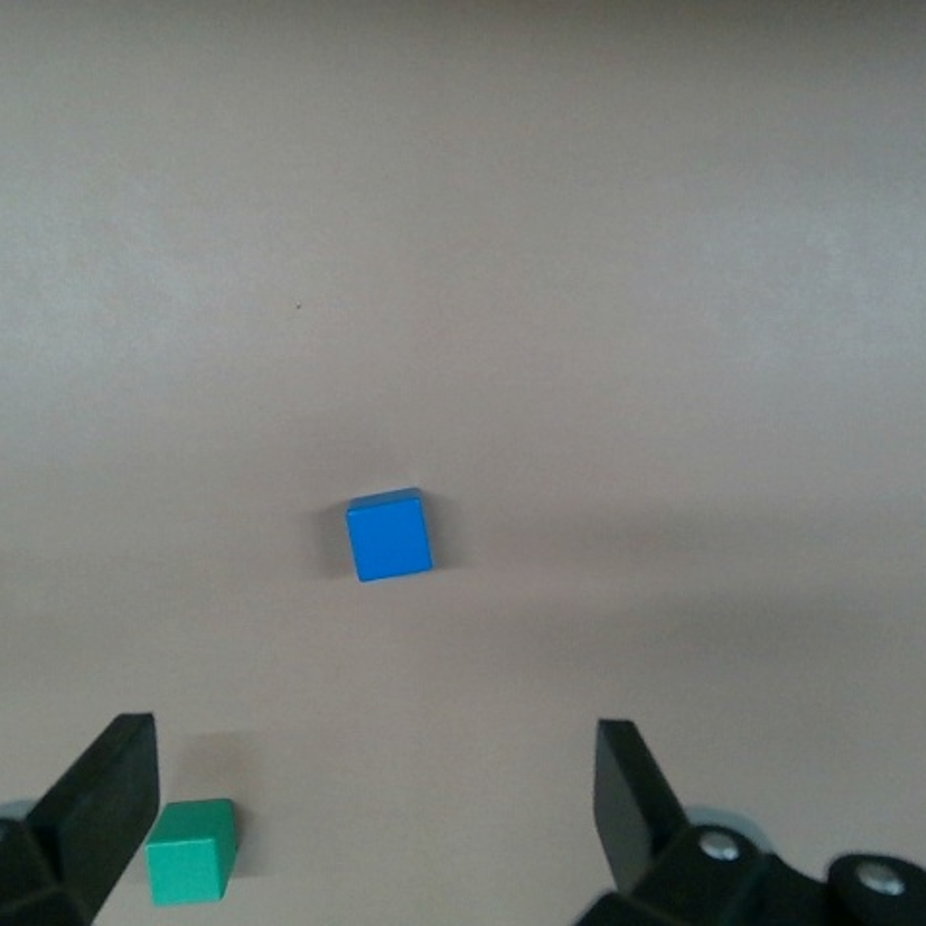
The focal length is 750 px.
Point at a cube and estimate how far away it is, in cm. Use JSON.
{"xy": [190, 847], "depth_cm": 51.7}
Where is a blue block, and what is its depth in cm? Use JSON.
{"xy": [386, 525], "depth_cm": 49.3}
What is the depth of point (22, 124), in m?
0.49
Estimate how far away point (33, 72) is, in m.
0.49
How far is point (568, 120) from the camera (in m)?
0.51
